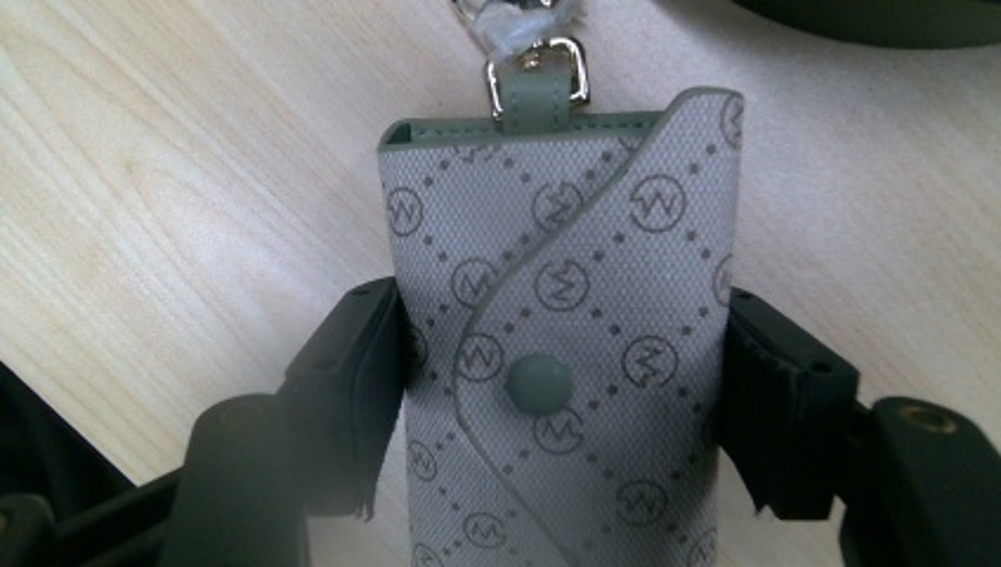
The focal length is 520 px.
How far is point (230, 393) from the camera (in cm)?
12.9
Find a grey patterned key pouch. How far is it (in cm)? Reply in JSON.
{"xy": [560, 223], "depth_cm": 7.3}
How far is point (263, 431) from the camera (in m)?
0.063
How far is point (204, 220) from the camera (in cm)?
11.9
